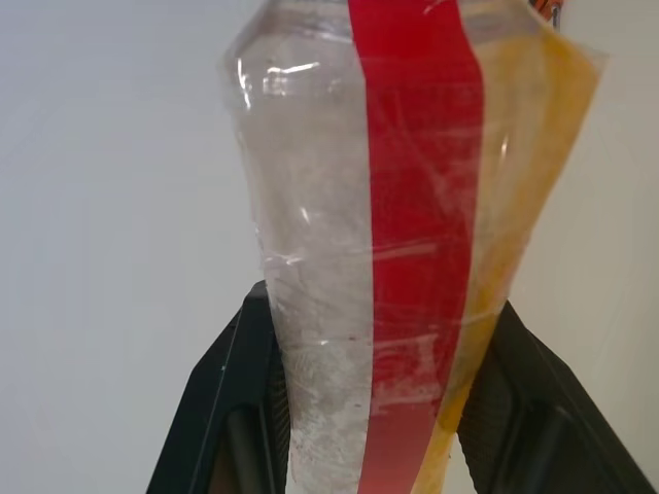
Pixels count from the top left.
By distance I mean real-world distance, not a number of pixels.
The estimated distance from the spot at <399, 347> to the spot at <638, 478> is 38 mm.
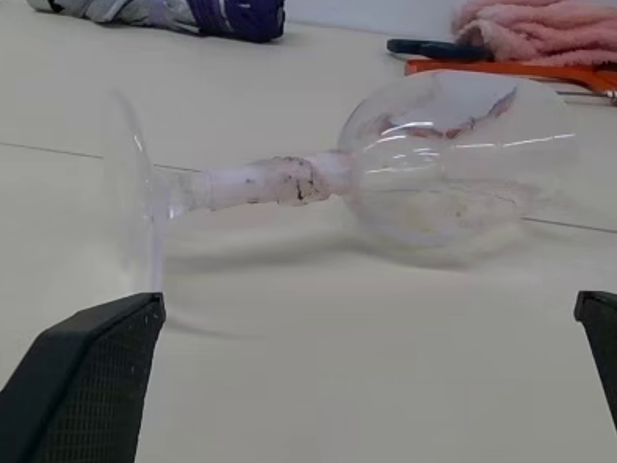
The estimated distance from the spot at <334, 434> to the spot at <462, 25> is 509 mm.
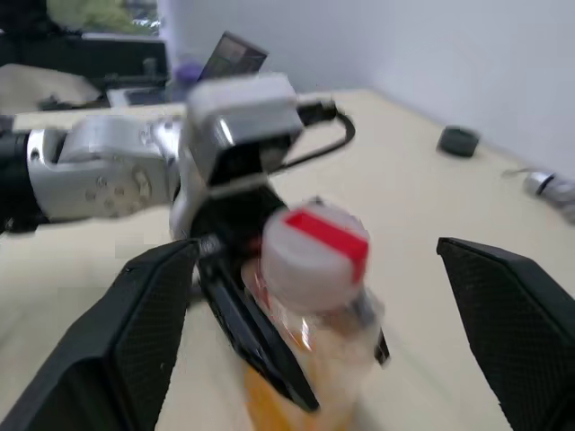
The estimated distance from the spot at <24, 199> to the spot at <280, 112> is 178 mm.
